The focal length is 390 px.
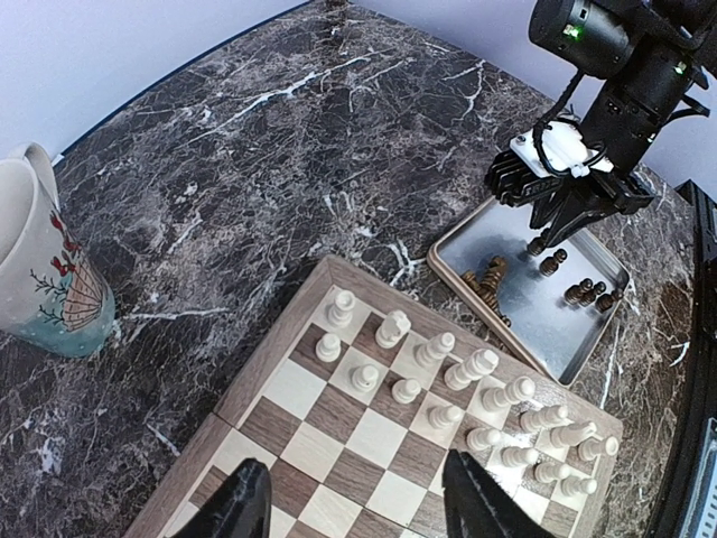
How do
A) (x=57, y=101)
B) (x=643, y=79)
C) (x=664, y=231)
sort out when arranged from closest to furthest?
1. (x=643, y=79)
2. (x=57, y=101)
3. (x=664, y=231)

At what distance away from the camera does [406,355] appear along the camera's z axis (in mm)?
257

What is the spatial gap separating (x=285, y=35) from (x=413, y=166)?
0.30 m

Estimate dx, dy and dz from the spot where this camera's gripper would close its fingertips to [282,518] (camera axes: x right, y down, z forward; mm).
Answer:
(-42, 95, 105)

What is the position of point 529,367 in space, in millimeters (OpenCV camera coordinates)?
(136, 73, 262)

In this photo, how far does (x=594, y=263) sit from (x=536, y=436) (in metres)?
0.21

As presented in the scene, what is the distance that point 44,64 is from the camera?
273mm

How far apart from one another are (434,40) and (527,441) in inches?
21.72

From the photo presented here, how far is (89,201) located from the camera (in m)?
0.31

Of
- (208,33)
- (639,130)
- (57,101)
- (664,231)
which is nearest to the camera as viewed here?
(639,130)

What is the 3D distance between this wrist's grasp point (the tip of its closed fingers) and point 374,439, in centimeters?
14.6

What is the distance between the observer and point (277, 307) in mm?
289

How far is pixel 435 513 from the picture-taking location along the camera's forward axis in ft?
0.68

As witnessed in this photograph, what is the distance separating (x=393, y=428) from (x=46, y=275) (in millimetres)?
229

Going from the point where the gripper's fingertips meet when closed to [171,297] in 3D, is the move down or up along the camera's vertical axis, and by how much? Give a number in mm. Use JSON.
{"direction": "up", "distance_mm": 33}

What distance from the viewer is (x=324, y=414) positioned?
23.2cm

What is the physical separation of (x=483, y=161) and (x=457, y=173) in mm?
41

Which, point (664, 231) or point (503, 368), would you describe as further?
point (664, 231)

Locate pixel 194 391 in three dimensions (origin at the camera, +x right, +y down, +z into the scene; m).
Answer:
(-0.110, 0.087, 0.251)

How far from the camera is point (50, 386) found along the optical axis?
0.762ft

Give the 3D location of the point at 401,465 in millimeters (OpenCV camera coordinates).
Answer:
(33, 124, 221)

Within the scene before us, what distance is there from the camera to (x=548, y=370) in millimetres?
282

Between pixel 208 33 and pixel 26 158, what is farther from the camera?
pixel 208 33

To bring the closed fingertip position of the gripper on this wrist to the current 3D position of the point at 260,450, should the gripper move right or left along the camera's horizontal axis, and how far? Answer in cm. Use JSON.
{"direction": "left", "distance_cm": 5.7}

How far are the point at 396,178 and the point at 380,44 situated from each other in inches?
10.44

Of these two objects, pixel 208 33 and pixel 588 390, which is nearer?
pixel 588 390

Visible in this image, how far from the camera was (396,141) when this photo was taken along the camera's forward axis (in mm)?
388
